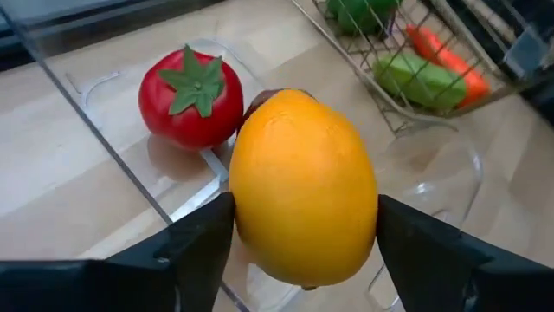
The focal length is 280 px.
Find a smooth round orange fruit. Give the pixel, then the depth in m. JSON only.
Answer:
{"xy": [302, 187], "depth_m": 0.089}

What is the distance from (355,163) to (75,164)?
198 millimetres

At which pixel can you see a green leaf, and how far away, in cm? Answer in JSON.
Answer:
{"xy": [191, 95], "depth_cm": 17.1}

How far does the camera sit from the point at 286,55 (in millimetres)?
308

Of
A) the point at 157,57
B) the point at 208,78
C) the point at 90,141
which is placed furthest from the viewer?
the point at 157,57

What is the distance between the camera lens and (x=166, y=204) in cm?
20.6

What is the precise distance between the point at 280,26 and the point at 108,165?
0.235 metres

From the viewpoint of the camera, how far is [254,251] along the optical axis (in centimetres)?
9.8

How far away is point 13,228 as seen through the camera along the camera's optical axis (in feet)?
0.562

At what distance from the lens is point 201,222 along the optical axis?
7.8cm

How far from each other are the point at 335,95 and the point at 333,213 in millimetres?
240

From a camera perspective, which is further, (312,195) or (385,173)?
(385,173)

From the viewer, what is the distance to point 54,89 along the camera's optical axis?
0.213 meters

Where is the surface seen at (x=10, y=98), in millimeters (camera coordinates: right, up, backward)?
(-194, 43, -200)

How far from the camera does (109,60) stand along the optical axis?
237 mm

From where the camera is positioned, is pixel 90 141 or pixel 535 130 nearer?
pixel 90 141

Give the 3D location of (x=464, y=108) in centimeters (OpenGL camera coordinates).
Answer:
(22.4, 6.1, -33.8)

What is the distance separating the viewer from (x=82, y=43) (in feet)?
0.760
